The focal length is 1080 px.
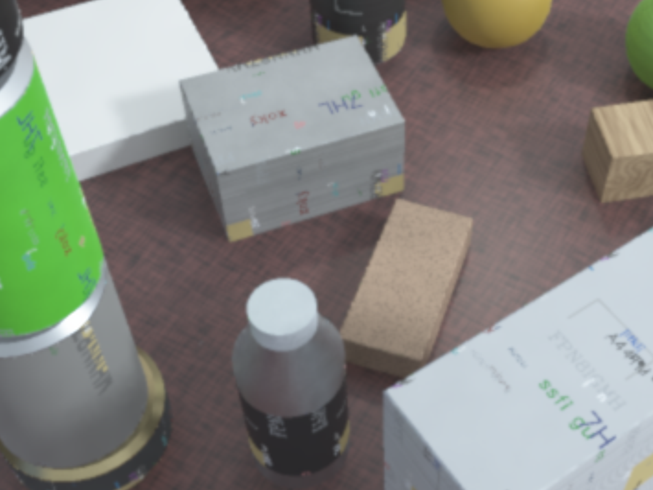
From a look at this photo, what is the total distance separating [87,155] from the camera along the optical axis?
69.5cm

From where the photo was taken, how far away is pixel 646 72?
0.710 m

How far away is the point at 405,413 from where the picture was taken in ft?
1.215

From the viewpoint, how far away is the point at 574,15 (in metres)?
0.790

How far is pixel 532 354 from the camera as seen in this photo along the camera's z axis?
0.382 m

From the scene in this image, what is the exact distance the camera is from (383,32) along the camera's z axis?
739mm

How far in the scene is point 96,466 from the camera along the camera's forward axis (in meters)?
0.550

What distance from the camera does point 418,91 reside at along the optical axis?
74.8cm
